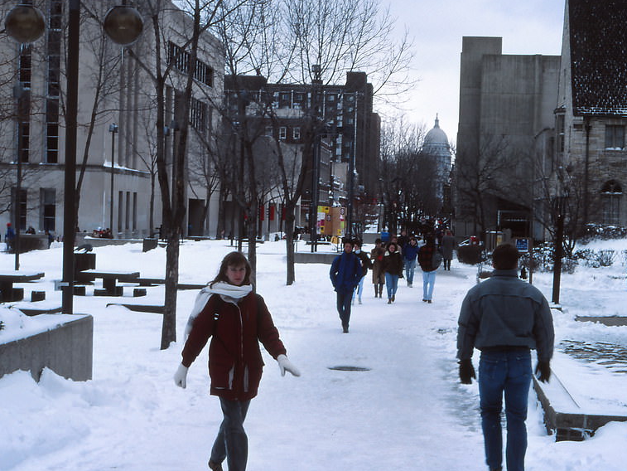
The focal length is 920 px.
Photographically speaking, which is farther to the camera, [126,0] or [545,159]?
[545,159]

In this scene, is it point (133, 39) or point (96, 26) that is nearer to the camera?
point (133, 39)

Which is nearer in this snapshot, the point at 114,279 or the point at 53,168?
the point at 114,279

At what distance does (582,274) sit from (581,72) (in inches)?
834

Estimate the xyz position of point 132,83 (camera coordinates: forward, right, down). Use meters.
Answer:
(54.28, -10.64, -8.92)

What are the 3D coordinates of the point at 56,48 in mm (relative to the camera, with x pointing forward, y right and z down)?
(37388, -10362, -7539)

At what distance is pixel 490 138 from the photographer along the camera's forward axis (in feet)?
217

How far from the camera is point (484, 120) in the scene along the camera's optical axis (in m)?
68.7

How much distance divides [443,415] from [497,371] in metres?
3.09

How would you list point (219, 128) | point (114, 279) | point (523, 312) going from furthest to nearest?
point (219, 128) → point (114, 279) → point (523, 312)

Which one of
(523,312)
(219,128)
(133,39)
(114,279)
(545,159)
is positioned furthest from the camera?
(545,159)

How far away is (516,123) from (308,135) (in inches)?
1812

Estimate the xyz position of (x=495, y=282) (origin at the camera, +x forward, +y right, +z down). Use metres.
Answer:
(6.65, 1.32, 0.34)

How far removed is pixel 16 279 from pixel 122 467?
15199 mm

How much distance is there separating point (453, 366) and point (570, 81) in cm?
4054

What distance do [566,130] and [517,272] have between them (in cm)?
4533

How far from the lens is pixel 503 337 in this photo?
6469 millimetres

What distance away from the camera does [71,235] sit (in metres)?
11.1

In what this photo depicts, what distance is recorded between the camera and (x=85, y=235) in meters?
57.5

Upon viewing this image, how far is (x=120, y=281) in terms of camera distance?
2447 centimetres

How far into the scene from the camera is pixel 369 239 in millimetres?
69745

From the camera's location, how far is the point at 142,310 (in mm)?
18153

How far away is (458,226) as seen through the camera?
70.3 meters
